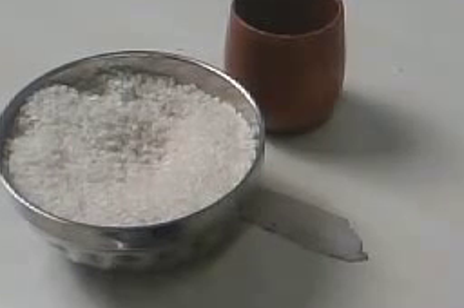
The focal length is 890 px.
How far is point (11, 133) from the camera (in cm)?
46.5
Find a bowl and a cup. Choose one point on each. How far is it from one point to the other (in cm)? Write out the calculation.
Bowl: pixel (156, 245), depth ≈ 42.5 cm
Cup: pixel (269, 67), depth ≈ 51.0 cm
Gap in the image plane ≈ 11.2 cm
Depth gap = 51.0 - 42.5 = 8.5 cm
Straight-line distance = √(gap in the image plane² + depth gap²) = √(11.2² + 8.5²) = 14.1 cm
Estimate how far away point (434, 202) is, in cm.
52.0
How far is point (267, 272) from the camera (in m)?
0.479
